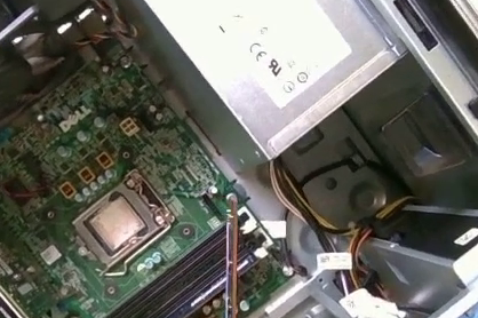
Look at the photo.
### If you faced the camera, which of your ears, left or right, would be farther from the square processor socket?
Left

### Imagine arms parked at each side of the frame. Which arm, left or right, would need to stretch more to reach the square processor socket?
Right

